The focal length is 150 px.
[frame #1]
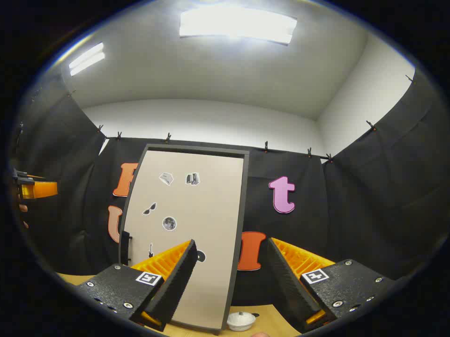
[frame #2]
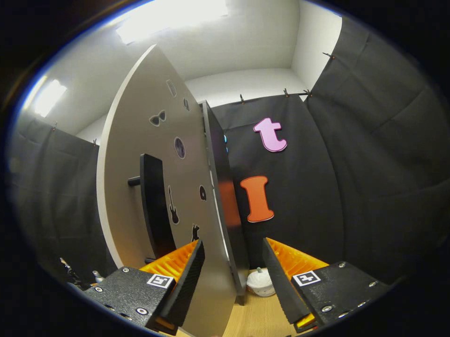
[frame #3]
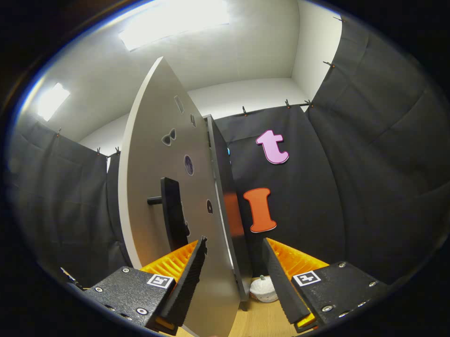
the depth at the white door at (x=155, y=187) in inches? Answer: 5.9 in.
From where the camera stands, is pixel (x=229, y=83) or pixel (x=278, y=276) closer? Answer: Pixel (x=278, y=276).
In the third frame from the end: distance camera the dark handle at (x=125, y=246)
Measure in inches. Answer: 13.8 in.
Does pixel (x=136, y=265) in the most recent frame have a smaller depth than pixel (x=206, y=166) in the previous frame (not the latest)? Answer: Yes.
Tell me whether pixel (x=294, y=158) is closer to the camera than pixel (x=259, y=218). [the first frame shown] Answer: No.
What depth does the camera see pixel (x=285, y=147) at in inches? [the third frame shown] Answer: 33.9 in.
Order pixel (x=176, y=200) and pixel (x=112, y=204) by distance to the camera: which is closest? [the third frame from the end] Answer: Pixel (x=176, y=200).
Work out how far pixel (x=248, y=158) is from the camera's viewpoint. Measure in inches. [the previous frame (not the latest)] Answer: 33.6 in.
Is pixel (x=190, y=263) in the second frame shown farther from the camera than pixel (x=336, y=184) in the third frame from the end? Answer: No.
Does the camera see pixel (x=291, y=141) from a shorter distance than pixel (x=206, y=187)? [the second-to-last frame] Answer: No.
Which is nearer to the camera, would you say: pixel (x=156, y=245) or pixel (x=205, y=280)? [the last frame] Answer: Pixel (x=156, y=245).
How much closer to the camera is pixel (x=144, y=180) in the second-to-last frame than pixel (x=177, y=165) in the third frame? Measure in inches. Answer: 5.3 in.
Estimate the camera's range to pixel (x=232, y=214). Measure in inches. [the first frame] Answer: 17.0 in.
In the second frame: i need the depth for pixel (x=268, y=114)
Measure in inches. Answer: 35.8 in.
